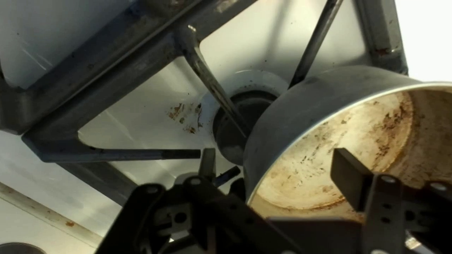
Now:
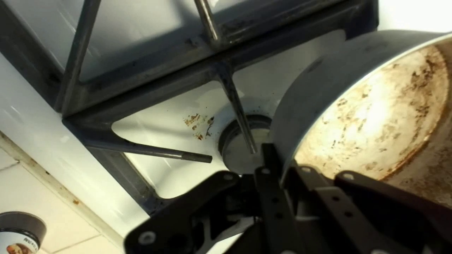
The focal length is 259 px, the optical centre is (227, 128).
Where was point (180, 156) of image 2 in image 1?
[160, 156]
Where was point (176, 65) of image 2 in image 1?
[122, 46]
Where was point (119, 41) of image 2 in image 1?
[59, 33]
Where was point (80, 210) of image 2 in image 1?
[76, 233]
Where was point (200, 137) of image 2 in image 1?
[192, 131]
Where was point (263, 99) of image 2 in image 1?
[255, 71]
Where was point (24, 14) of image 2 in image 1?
out of view
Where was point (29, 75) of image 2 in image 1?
out of view
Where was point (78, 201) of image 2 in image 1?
[73, 223]
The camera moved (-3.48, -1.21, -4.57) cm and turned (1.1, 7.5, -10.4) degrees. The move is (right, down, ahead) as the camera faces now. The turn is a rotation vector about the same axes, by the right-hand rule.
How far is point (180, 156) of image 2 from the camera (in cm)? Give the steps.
Match in image 1: (160, 156)
Lens distortion: small
Without the rotation = (160, 156) rotated by (-1.1, -7.5, 10.4) degrees = (118, 146)
Disparity in x = 118 − 180 = -62 px
Pixels from centre = 118 − 227 = -109 px
Depth = (focal length × move right − pixels from centre × move ahead) / disparity = (259 × (-3.48) − (-109) × (-4.57)) / (-62) = (-901.32 − 498.13) / (-62) = -1399.45 / (-62) = 22.6 cm
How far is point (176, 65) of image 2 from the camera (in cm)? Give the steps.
Match in image 1: (122, 46)
Lens distortion: small
Without the rotation = (122, 46) rotated by (-1.1, -7.5, 10.4) degrees = (99, 25)
Disparity in x = 99 − 176 = -77 px
Pixels from centre = 99 − 227 = -128 px
Depth = (focal length × move right − pixels from centre × move ahead) / disparity = (259 × (-3.48) − (-128) × (-4.57)) / (-77) = (-901.32 − 584.96) / (-77) = -1486.28 / (-77) = 19.3 cm
